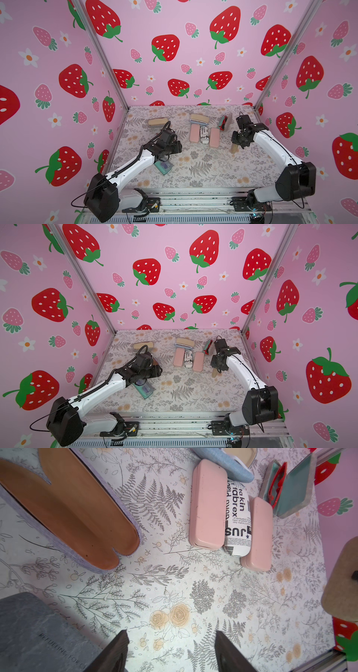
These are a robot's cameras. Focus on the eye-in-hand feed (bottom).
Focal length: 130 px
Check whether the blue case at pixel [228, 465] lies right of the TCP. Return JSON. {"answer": true}
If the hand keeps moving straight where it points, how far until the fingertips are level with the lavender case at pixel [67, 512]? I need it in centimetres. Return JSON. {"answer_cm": 12.4}
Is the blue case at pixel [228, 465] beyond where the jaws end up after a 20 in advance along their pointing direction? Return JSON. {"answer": false}
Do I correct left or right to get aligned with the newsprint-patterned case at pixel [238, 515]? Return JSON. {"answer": "right"}
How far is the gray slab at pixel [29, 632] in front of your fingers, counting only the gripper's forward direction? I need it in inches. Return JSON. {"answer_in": 0.6}
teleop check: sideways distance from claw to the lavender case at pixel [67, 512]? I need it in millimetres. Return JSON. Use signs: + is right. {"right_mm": -149}
